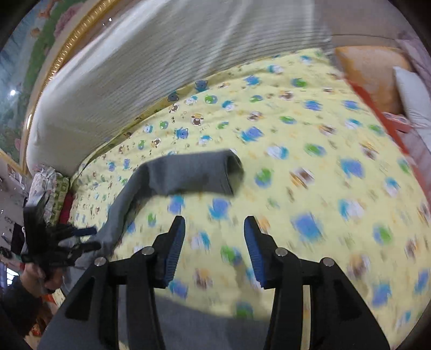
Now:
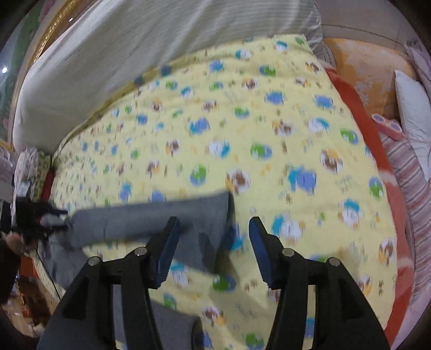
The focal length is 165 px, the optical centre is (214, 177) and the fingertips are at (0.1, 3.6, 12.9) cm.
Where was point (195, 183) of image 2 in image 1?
[262, 185]
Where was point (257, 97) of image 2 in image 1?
[297, 106]
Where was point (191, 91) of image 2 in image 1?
[232, 104]
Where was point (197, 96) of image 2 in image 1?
[239, 108]
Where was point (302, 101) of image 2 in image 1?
[334, 106]
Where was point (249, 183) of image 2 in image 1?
[313, 177]
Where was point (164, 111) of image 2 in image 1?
[206, 124]
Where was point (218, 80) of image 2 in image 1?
[257, 93]
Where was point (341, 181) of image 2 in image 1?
[380, 165]
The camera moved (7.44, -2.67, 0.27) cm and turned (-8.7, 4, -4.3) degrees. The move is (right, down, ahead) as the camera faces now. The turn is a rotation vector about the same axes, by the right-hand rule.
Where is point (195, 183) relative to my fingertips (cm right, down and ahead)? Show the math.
In image 1: (262, 185)
Lens distortion: small
Corrected for the turn = (262, 185) rotated by (8.7, -4, 4.3) degrees = (250, 163)
Shift in x = 250 - 195 = 55 px
Pixels from centre = 250 - 214 = 36 px
Depth = (focal length * move right - pixels from centre * move ahead) / shift = (165 * 7.44 - 36 * 0.27) / 55 = (1227.6 - 9.72) / 55 = 1217.88 / 55 = 22.1 cm
Right of the camera = (x - centre x) * depth / focal length = (195 - 214) * 22.1 / 165 = -2.5 cm
Down from the camera = (y - centre y) * depth / focal length = (183 - 177) * 22.1 / 165 = 0.8 cm
From the fingertips = (right, down, depth) - fingertips = (-2.5, 0.8, 22.1) - (0.1, 3.6, 12.9) = (-2.6, -2.8, 9.2) cm
Would the fingertips close on that exact spot? no
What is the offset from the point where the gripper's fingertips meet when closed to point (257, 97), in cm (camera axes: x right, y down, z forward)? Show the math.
In image 1: (297, 106)
Lens distortion: too large to triangulate
Depth ~ 23.6 cm
Right of the camera ~ 6.9 cm
Down from the camera ~ -12.9 cm
From the fingertips = (right, down, depth) - fingertips = (6.9, -12.9, 23.6) - (0.1, 3.6, 12.9) = (6.8, -16.5, 10.7) cm
Would the fingertips close on that exact spot? no
